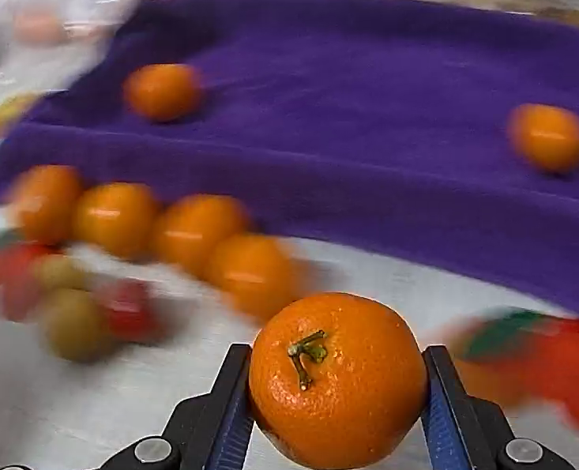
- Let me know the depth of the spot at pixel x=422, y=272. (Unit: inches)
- 7.5 in
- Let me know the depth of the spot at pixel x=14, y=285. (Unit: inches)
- 8.2 in
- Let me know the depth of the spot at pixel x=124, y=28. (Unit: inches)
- 12.3 in
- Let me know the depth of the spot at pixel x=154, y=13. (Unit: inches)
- 12.5 in
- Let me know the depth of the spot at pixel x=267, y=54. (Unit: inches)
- 13.2 in
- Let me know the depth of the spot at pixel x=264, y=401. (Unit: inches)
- 3.8 in
